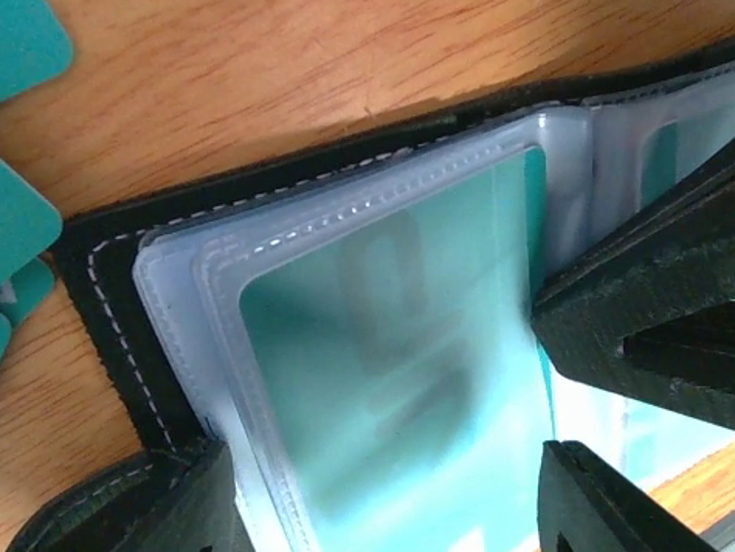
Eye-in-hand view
### From this vantage point, how far off is point (19, 451) (cm)? Digits only.
9.0

### Which one's nearer, point (62, 255) or point (425, 351)?
point (62, 255)

### How far is it from point (526, 31) over to point (493, 247) (cm)? Digits only.
3.3

### Depth of point (526, 31) from the viewer (cm)? Digits only.
8.9

### What's the camera depth reading for point (388, 70) (cm)? Digits only.
8.4

